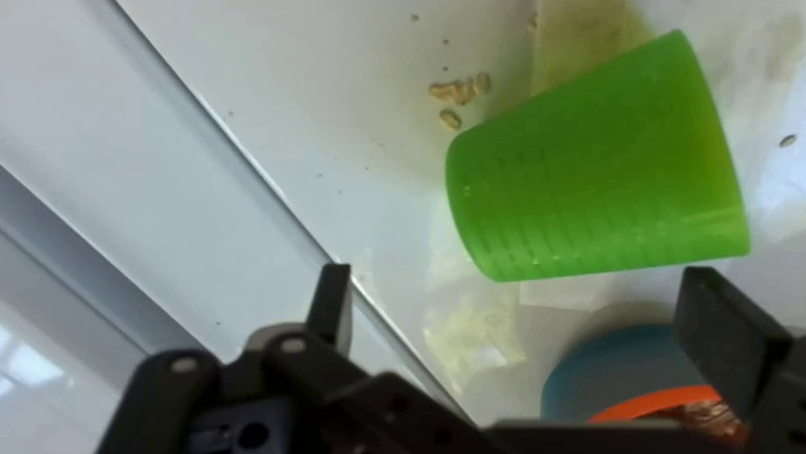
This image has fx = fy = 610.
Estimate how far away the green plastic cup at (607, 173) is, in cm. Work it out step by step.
Real size ≈ 8.3 cm
Opposite edges: (454, 221), (724, 138)
Size in the image = √((724 - 454)² + (221 - 138)²) = 282 px
Distance = focal length × real size / size in the image = 610 × 8.3 / 282 = 18.0 cm
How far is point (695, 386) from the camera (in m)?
0.238
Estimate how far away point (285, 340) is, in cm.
11.5
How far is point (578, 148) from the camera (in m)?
0.182
